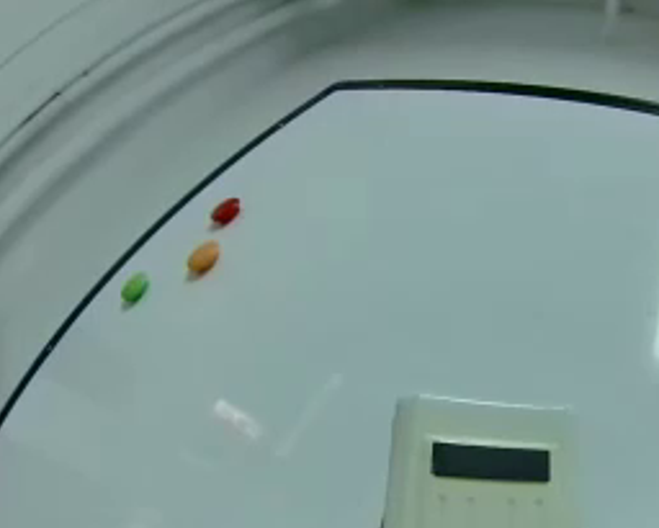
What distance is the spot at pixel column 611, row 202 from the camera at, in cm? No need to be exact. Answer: The camera sees the spot at pixel column 611, row 202 at a depth of 18 cm.
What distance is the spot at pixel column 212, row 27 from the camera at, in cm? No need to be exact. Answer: The camera sees the spot at pixel column 212, row 27 at a depth of 174 cm.
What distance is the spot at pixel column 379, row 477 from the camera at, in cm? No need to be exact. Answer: The camera sees the spot at pixel column 379, row 477 at a depth of 14 cm.
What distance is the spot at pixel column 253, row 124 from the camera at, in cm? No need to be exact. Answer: The camera sees the spot at pixel column 253, row 124 at a depth of 153 cm.
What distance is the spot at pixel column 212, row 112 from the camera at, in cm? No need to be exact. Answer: The camera sees the spot at pixel column 212, row 112 at a depth of 187 cm.
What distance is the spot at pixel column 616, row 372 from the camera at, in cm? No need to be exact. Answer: The camera sees the spot at pixel column 616, row 372 at a depth of 12 cm.
